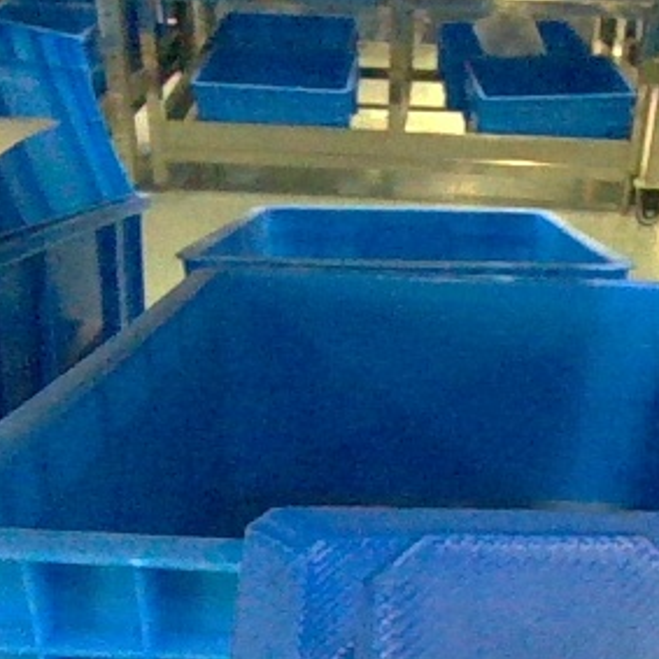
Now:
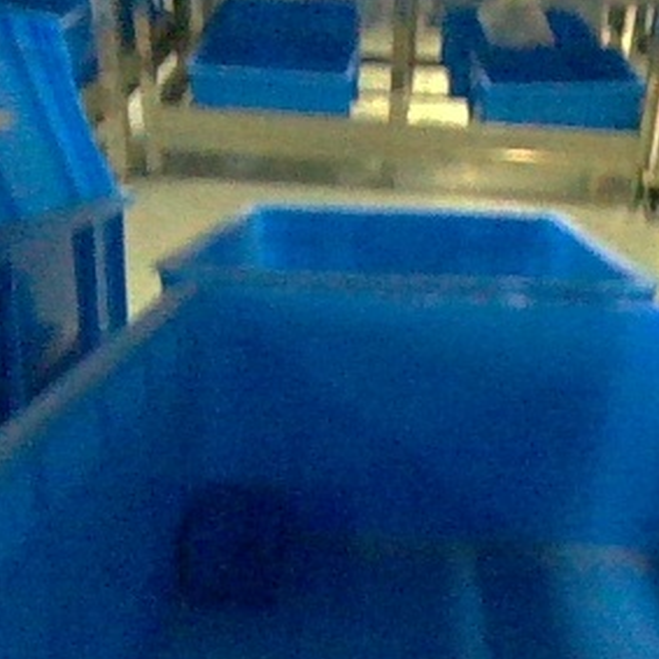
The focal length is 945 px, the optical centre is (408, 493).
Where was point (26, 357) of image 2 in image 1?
[59, 342]
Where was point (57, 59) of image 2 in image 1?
[80, 73]
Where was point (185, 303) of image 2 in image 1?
[209, 281]
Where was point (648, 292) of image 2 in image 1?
[621, 271]
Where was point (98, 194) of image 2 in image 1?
[119, 197]
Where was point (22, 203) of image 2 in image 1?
[54, 203]
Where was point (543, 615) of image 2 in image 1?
hidden
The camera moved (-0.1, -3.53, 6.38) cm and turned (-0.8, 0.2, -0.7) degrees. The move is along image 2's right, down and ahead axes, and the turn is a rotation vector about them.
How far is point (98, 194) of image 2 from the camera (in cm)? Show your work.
Match in image 1: (119, 197)
Lens distortion: small
Corrected for the turn = (119, 197) rotated by (0.8, -0.2, 0.7) degrees = (118, 179)
Parallax in x = 118 - 98 = 20 px
Pixels from centre = 118 - 408 = -290 px
Depth = (focal length · move right - pixels from centre · move ahead) / parallax = (945 · (-0.1) - (-290) · 6.38) / 20 = (-94.5 - (-1850.2)) / 20 = 1755.7 / 20 = 87.8 cm
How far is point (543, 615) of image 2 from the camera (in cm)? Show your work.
Match in image 1: hidden, so can't triangulate
Depth by eye ≈ 52.8 cm
